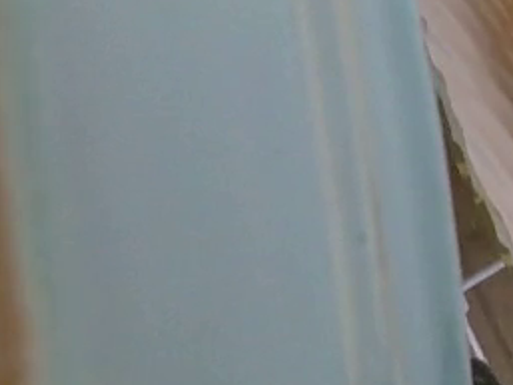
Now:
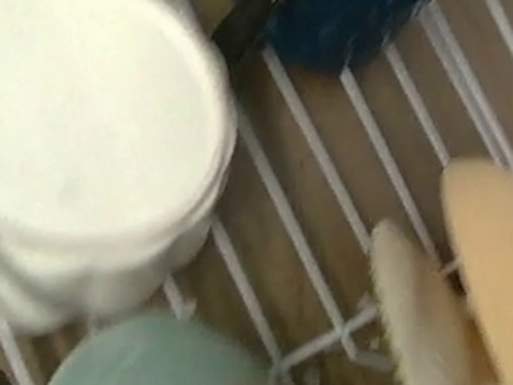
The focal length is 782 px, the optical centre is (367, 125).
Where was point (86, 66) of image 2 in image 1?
out of view
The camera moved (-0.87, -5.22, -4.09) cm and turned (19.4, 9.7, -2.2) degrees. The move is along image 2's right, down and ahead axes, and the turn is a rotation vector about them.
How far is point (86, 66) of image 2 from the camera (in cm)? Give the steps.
In image 1: out of view, so can't triangulate
Estimated depth ≈ 27.8 cm
